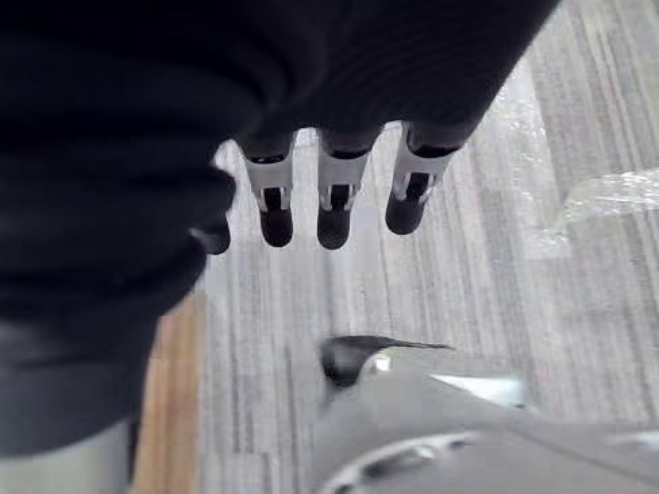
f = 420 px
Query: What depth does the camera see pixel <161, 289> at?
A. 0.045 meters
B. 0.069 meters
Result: B. 0.069 meters
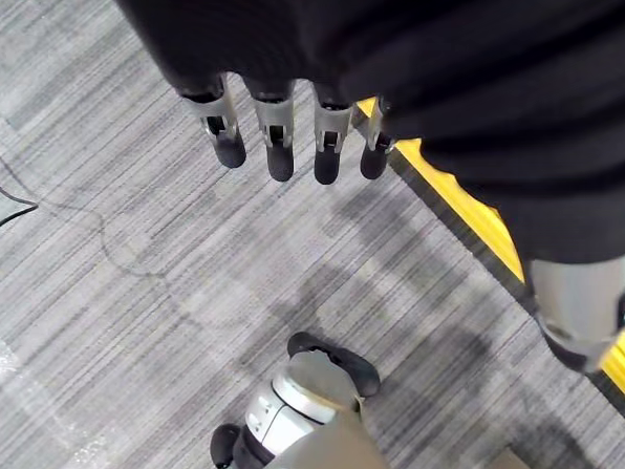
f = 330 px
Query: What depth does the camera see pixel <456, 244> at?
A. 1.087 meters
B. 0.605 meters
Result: B. 0.605 meters
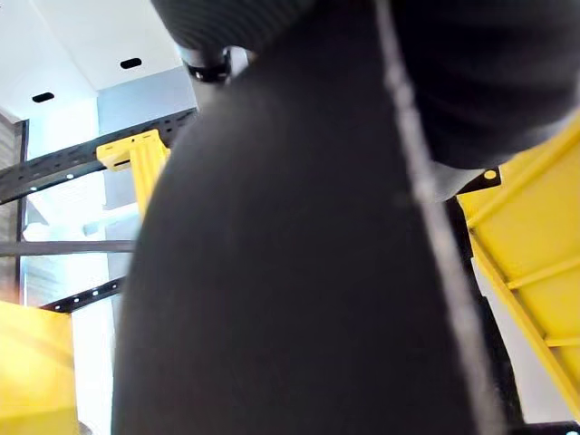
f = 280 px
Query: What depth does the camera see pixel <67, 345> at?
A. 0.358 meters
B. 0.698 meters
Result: B. 0.698 meters
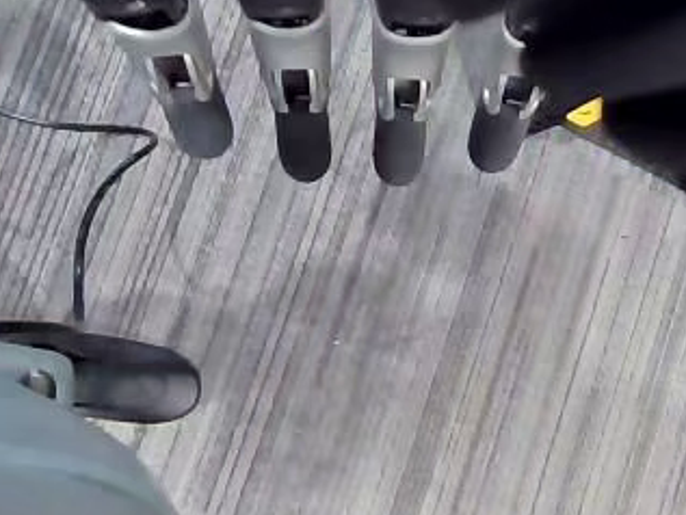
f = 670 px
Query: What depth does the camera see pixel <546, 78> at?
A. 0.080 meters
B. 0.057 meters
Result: A. 0.080 meters
